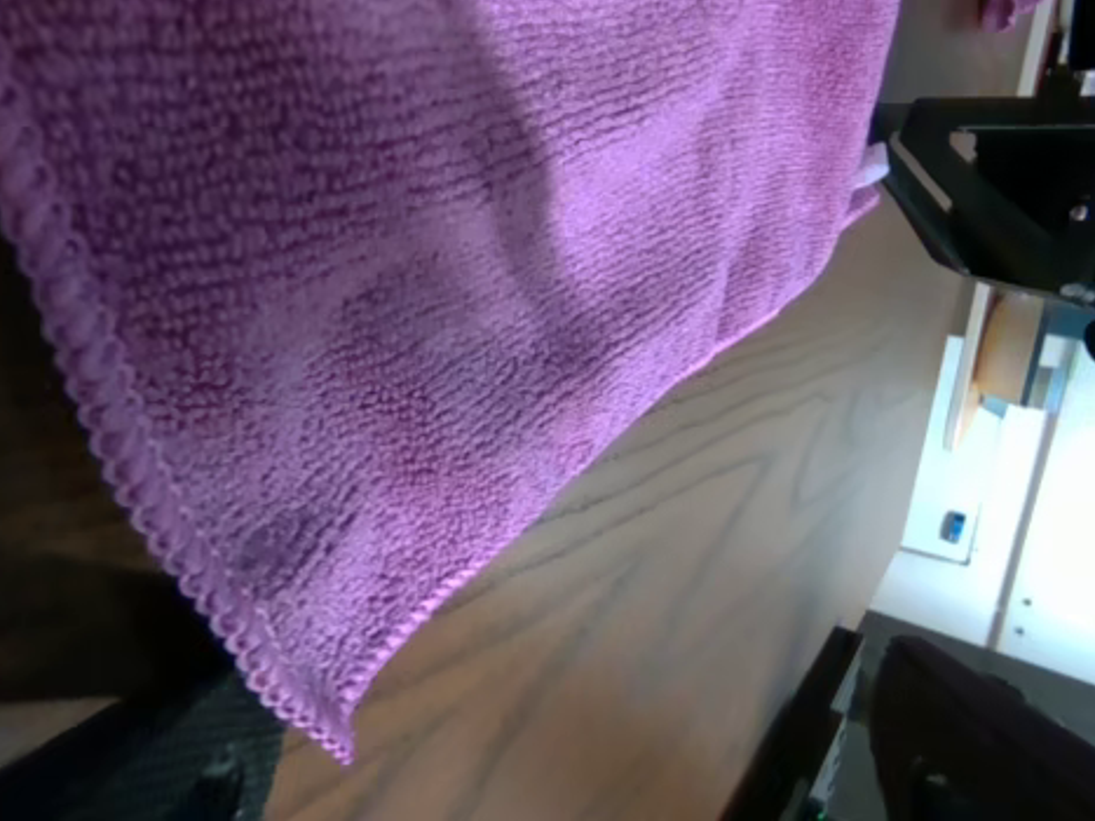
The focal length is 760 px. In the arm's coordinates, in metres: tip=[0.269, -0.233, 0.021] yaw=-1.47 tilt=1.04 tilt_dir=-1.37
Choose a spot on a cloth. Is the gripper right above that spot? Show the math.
Cloth: pixel (406, 207)
Going straight down, the gripper lands at: (401, 602)
Offset right in the image ~ 0.006 m
Offset up in the image ~ 0.055 m
Image right, in the arm's axes = (cos(yaw), sin(yaw)) = (cos(-1.47), sin(-1.47)) = (0.101, -0.995)
Image up, in the arm's axes = (-sin(yaw), cos(yaw)) = (0.995, 0.101)
Move = offset right * image right + offset up * image up = 0.006 * (0.101, -0.995) + 0.055 * (0.995, 0.101) = (0.055, 0.000) m
Target = tip + move = (0.269, -0.233) + (0.055, 0.000) = (0.324, -0.233) m
Distance to move = sqrt(0.055**2 + 0.000**2) = 0.055 m
Lined up (within 0.02 m)? 0.055 >= 0.02, so no
